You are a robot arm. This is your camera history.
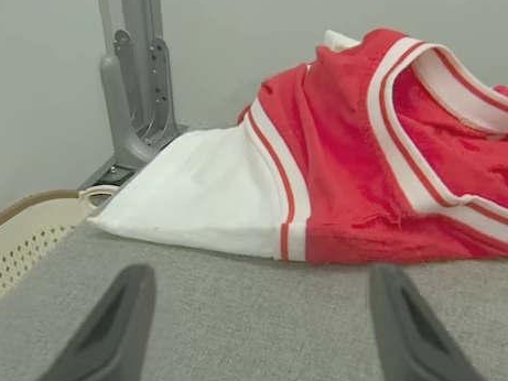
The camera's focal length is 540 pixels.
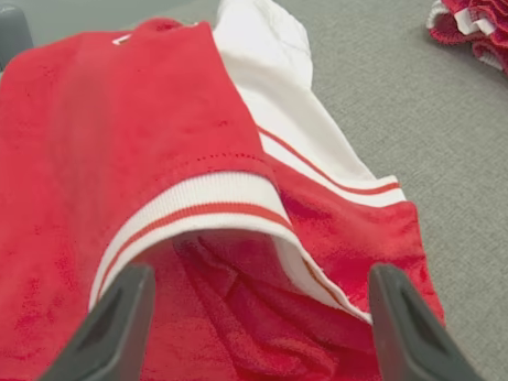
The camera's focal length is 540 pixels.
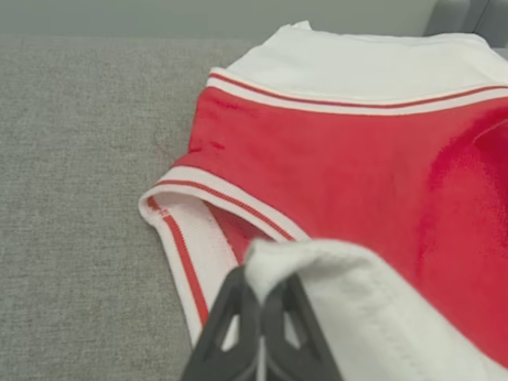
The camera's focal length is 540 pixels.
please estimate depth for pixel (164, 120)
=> About 24.9 centimetres.
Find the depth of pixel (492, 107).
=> About 25.1 centimetres.
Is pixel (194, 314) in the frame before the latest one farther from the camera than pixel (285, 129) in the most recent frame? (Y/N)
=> N.
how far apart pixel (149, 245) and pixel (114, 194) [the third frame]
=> About 3.0 centimetres.
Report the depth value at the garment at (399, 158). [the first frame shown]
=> About 28.1 centimetres.
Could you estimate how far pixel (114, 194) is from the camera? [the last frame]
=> About 21.4 centimetres.
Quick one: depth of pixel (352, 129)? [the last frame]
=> About 24.1 centimetres.
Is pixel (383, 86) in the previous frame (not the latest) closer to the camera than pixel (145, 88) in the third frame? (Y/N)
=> N.
